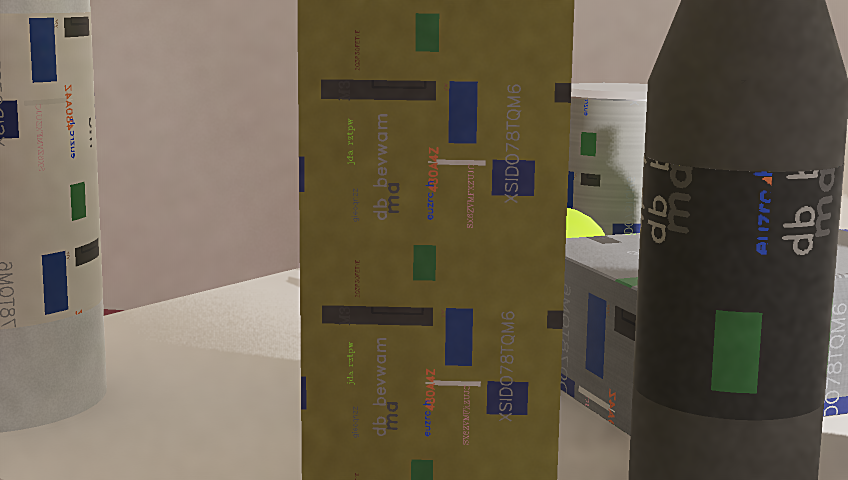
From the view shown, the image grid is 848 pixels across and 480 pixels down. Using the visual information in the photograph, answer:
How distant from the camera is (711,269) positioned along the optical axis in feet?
1.17

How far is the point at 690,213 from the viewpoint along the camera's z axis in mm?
356

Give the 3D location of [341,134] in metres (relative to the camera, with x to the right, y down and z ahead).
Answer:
(-0.021, -0.026, 0.301)

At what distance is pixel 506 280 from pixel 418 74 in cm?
5.6

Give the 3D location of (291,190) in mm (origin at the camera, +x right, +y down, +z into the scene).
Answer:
(-435, -162, 3964)

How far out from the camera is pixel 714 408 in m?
0.36

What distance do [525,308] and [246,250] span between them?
148.75 inches

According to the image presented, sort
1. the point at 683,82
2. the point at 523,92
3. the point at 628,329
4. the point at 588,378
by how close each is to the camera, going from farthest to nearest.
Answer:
the point at 588,378 > the point at 628,329 > the point at 683,82 > the point at 523,92

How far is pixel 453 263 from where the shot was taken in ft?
1.00

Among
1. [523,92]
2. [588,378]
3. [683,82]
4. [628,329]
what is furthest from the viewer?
[588,378]

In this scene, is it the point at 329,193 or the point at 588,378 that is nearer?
the point at 329,193

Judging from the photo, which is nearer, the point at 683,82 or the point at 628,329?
the point at 683,82

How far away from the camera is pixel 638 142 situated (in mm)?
685

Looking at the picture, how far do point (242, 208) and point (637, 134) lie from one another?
3.40 metres

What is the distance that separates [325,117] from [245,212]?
3753 millimetres

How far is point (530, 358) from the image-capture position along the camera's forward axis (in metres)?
0.31

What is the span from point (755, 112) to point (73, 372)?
10.93 inches

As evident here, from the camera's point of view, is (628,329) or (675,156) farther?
(628,329)

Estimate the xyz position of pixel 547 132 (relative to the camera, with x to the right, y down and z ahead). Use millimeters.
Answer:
(31, -27, 298)

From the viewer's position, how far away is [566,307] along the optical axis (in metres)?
0.50

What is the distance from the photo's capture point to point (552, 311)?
1.009 feet

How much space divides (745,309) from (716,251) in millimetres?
19

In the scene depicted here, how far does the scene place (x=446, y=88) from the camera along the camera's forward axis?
0.30 meters
